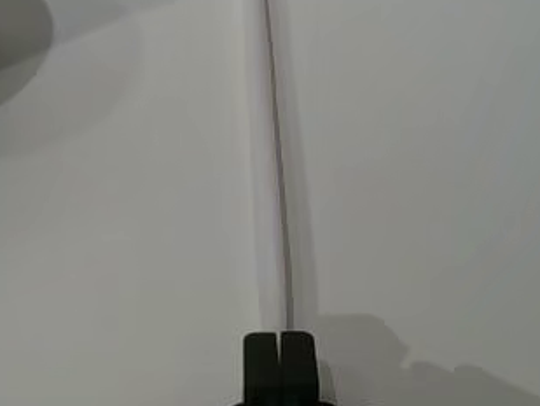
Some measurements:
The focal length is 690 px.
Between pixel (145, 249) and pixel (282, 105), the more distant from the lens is pixel (282, 105).
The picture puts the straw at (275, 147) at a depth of 222 millimetres.
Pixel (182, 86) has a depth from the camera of 241 millimetres.
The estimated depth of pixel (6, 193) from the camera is 211 millimetres.
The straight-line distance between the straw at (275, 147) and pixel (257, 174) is 12 millimetres.
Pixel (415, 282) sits 195 millimetres from the camera.
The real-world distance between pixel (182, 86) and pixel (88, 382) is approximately 111 millimetres.
